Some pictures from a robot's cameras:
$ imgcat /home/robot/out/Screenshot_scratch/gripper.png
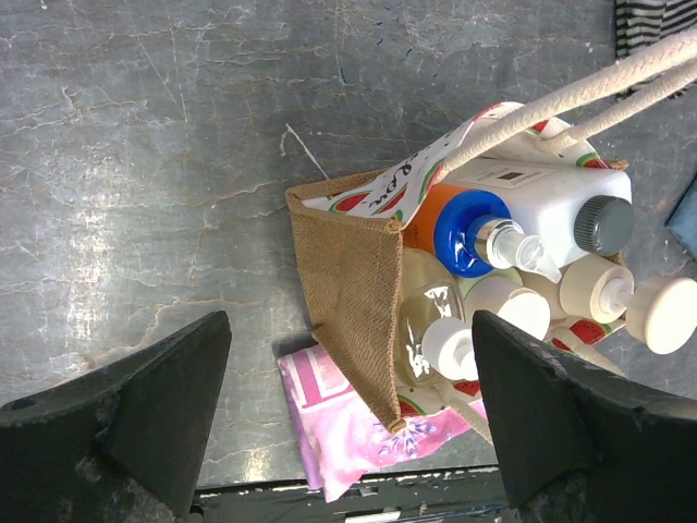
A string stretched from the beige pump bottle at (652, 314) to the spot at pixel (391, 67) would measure 27 centimetres.
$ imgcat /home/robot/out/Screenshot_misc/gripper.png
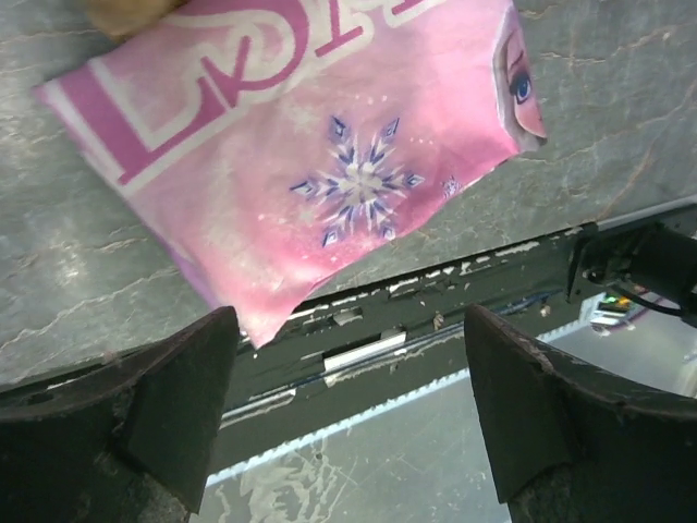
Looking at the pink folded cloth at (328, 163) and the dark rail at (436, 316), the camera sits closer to the pink folded cloth.
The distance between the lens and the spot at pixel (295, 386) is 31 centimetres.
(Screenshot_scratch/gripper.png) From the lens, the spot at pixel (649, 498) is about 6 centimetres away.
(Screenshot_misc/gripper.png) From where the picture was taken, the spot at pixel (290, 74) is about 17 centimetres away.
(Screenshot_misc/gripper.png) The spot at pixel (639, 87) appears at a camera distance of 34 centimetres.
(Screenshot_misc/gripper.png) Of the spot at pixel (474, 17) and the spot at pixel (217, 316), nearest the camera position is the spot at pixel (217, 316).
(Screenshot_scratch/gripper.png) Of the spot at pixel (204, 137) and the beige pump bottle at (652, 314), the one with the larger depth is the spot at pixel (204, 137).
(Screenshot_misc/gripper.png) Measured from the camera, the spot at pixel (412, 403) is 38 centimetres away.
